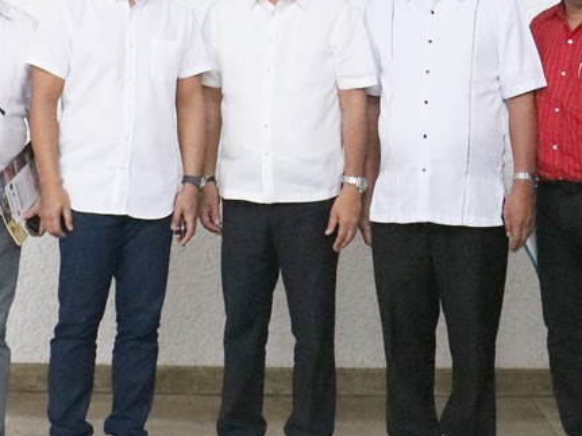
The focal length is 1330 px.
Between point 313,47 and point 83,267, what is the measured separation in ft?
2.50

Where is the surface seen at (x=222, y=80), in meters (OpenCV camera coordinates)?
(-0.17, -0.34, 3.26)

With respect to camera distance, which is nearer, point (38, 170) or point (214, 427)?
point (38, 170)

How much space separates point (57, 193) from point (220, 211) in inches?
17.8

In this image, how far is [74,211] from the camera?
316cm

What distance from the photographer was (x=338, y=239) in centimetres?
321

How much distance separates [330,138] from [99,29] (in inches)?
24.1

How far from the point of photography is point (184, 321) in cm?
440

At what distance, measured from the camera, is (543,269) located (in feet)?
10.9

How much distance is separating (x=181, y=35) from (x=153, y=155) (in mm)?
307

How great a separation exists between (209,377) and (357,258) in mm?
624

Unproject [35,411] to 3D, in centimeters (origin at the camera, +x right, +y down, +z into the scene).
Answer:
(-79, 60, 413)

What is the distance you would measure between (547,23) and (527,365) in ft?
4.92

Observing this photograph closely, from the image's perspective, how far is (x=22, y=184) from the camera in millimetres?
3201

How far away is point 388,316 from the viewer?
324cm

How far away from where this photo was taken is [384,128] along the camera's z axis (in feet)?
10.5

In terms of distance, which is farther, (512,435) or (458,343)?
(512,435)

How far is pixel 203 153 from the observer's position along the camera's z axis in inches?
130

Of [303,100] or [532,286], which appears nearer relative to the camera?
[303,100]

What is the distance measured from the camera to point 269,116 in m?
3.18

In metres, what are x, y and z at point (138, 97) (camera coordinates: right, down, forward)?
(-0.36, -0.29, 3.15)
